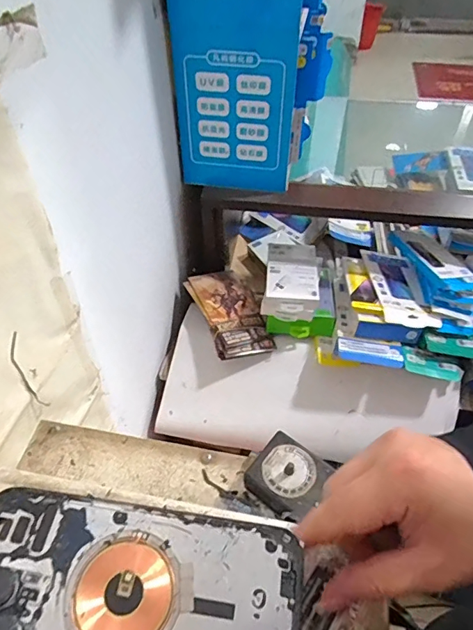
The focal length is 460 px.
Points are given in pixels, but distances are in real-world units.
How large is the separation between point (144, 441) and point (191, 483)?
0.06m

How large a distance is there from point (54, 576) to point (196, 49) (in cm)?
79.3

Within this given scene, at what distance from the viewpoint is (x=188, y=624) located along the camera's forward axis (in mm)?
203

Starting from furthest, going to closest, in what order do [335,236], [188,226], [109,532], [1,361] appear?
[335,236] → [188,226] → [1,361] → [109,532]

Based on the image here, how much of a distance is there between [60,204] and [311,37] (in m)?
0.50

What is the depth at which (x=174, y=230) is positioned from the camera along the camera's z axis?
93.8 cm

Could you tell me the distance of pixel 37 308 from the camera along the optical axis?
50.1 cm

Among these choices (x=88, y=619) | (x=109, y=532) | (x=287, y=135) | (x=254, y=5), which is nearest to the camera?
(x=88, y=619)

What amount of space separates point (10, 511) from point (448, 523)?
0.721 feet

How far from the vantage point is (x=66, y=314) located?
559 millimetres

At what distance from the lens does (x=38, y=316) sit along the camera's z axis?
0.51 metres

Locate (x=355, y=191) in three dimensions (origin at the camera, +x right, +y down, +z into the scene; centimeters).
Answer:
(23.5, -24.3, 90.5)

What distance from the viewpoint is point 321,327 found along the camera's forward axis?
966 millimetres

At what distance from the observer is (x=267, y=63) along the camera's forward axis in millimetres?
760

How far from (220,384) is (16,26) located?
69.0 centimetres

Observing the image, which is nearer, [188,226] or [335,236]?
[188,226]

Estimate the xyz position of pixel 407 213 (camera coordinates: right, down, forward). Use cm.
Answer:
(33.1, -19.7, 88.9)

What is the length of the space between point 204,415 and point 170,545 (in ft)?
2.36

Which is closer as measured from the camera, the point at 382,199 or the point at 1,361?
the point at 1,361

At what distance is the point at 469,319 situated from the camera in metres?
0.90

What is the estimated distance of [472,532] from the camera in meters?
0.23

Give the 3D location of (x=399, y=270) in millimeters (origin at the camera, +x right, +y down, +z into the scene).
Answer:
(351, -95, 989)

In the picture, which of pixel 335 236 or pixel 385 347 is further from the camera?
pixel 335 236
